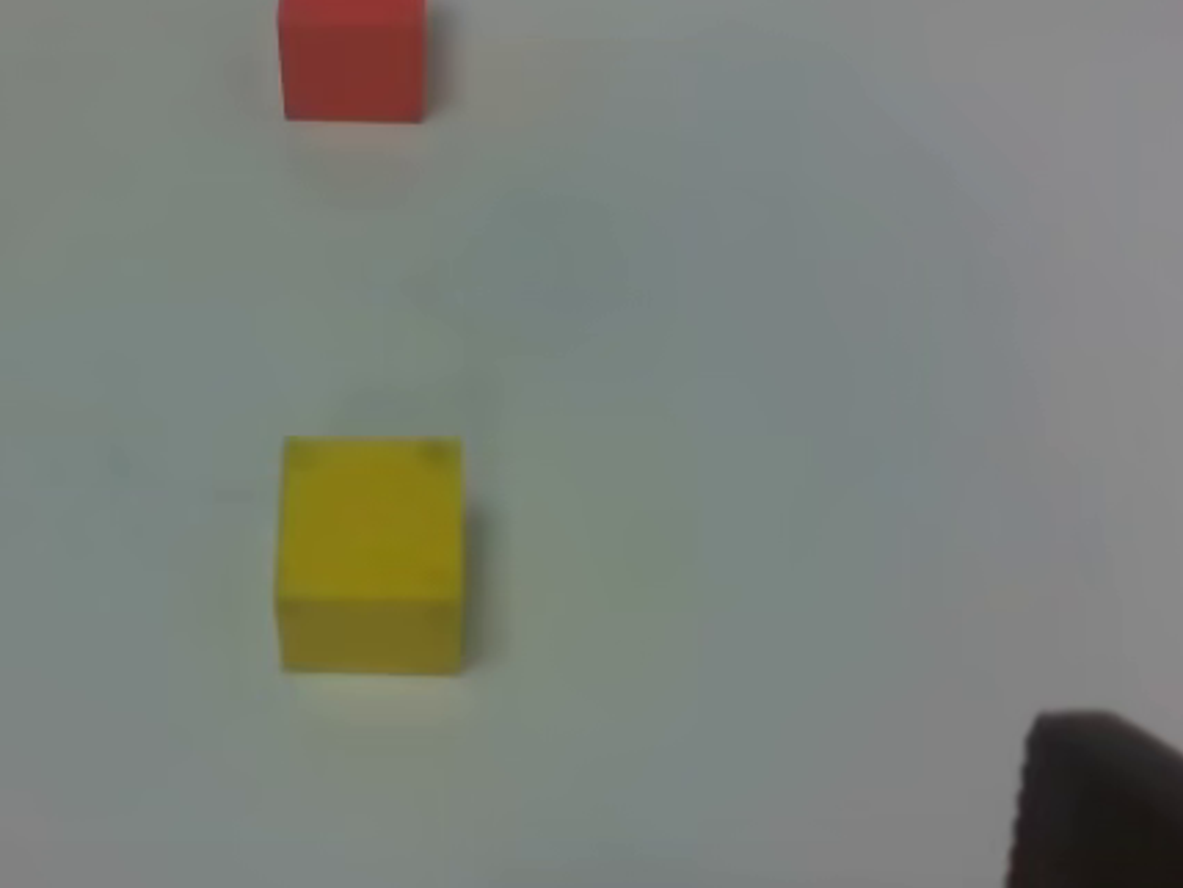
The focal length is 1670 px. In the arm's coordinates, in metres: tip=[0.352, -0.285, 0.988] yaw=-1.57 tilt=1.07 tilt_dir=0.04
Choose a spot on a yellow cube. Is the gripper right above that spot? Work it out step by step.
Yellow cube: at (370, 552)
Where the gripper would land: below the picture
Error right in the picture: about -0.002 m
Error up in the picture: about 0.142 m
Picture right, in the arm's axes = (cos(yaw), sin(yaw)) = (cos(-1.57), sin(-1.57)) = (0.001, -1.000)
Picture up, in the arm's axes = (-sin(yaw), cos(yaw)) = (1.000, 0.001)
Move = error right * picture right + error up * picture up = -0.002 * (0.001, -1.000) + 0.142 * (1.000, 0.001) = (0.142, 0.002) m
Target = tip + move = (0.352, -0.285) + (0.142, 0.002) = (0.494, -0.283) m
Distance to move = sqrt(0.142^2 + 0.002^2) = 0.142 m
Lined up (within 0.02 m)? 0.142 >= 0.02, so no
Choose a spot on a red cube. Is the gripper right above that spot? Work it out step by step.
Red cube: at (351, 20)
Where the gripper would land: below the picture
Error right in the picture: about -0.003 m
Error up in the picture: about 0.304 m
Picture right, in the arm's axes = (cos(yaw), sin(yaw)) = (cos(-1.57), sin(-1.57)) = (0.001, -1.000)
Picture up, in the arm's axes = (-sin(yaw), cos(yaw)) = (1.000, 0.001)
Move = error right * picture right + error up * picture up = -0.003 * (0.001, -1.000) + 0.304 * (1.000, 0.001) = (0.304, 0.003) m
Target = tip + move = (0.352, -0.285) + (0.304, 0.003) = (0.656, -0.282) m
Distance to move = sqrt(0.304^2 + 0.003^2) = 0.304 m
Lined up (within 0.02 m)? 0.304 >= 0.02, so no
